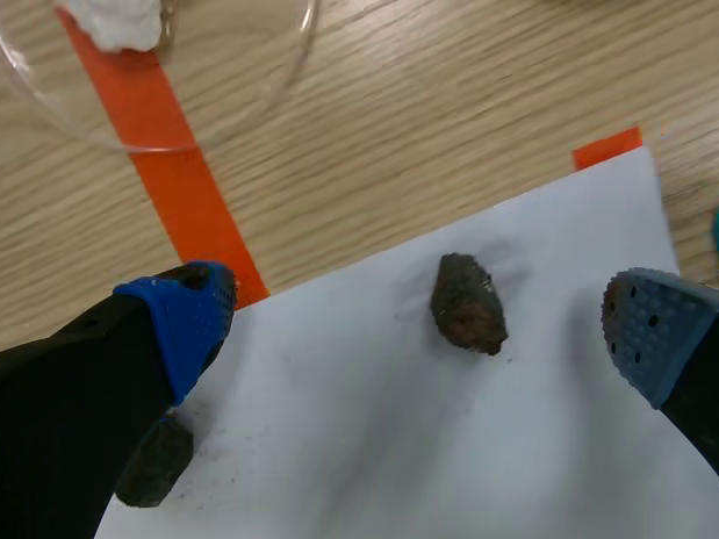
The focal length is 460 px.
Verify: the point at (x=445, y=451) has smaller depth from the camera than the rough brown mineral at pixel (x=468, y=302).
Nope

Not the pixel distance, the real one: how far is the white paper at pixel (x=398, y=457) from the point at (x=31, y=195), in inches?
5.5in

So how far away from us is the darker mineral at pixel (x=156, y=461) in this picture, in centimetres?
13.4cm

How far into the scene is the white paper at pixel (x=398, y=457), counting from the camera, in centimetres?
14.8cm

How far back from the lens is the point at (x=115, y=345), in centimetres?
7.7cm

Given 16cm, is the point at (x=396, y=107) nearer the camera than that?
Yep

